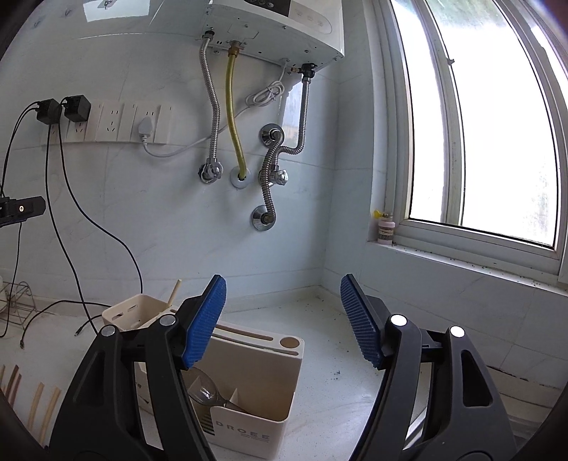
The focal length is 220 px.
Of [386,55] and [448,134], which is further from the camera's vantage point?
[386,55]

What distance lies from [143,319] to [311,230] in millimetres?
494

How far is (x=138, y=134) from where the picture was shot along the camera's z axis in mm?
356

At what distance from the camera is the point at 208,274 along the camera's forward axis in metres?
0.495

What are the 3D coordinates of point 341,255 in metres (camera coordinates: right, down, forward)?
(0.170, 0.090, 0.608)

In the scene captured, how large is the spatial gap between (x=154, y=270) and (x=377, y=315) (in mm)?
484

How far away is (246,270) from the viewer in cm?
54.5

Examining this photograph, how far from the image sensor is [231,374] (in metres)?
0.179

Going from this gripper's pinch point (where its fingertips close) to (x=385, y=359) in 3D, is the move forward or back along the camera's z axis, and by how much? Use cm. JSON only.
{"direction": "back", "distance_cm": 6.9}

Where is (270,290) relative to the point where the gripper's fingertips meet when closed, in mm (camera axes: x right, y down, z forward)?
(-34, 149, 461)

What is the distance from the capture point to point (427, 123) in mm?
453

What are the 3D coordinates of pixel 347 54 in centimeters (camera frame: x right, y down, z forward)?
(21.9, -57.2, 54.5)

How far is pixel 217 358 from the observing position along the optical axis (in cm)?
18.0

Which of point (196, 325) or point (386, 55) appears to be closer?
point (196, 325)

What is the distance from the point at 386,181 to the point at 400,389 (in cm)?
58.0

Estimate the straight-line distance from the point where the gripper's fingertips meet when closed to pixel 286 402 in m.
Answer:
0.152

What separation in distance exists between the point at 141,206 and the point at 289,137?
0.401m

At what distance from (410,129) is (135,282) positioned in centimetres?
79.9

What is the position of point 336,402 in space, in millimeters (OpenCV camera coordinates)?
(86, 283, 252)

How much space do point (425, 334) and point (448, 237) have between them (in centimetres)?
45.7

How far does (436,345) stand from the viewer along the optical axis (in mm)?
60

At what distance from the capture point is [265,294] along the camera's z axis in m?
0.582

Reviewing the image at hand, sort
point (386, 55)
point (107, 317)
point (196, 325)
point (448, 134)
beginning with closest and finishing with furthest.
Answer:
point (196, 325) < point (107, 317) < point (448, 134) < point (386, 55)

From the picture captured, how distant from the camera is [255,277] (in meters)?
0.561

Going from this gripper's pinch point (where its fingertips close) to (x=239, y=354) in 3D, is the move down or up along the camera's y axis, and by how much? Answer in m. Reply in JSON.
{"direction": "down", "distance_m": 0.086}

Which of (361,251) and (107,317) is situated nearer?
(107,317)

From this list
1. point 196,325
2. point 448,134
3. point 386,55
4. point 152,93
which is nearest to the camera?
point 196,325
